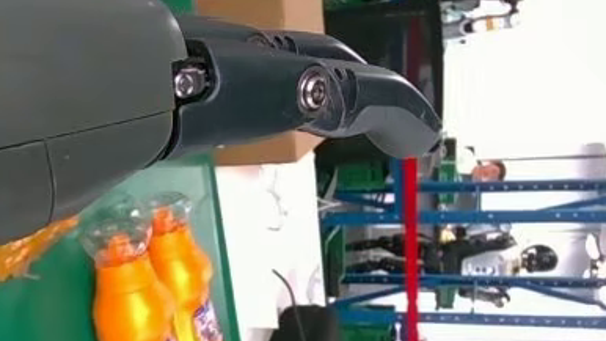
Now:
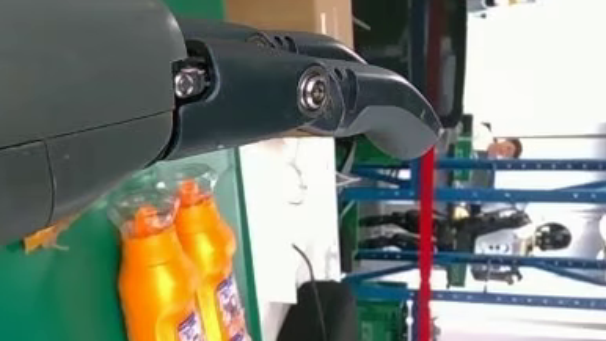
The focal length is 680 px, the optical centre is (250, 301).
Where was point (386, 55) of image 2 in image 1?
hidden
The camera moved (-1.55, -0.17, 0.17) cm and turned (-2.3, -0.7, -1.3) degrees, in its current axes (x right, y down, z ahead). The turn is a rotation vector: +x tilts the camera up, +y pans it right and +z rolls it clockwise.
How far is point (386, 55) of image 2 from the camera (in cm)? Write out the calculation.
Match in image 1: hidden, so can't triangulate
Depth ~ 192.2 cm
